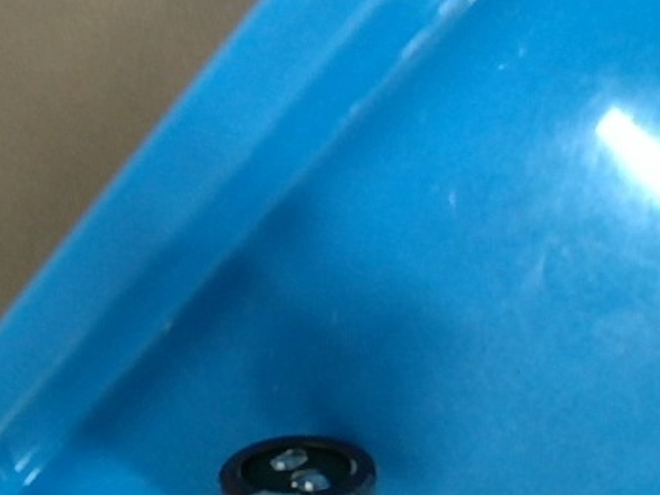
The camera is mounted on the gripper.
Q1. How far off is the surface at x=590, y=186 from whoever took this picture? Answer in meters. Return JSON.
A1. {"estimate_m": 0.144}

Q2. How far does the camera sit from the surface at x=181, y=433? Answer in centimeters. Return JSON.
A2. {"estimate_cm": 16.7}

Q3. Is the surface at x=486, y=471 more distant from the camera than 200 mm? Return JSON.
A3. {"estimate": false}

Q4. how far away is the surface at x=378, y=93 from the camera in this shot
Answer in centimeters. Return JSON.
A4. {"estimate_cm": 14.3}

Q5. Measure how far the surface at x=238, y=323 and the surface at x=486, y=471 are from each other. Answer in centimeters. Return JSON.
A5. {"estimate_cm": 6.6}

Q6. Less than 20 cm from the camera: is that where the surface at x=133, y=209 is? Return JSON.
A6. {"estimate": true}

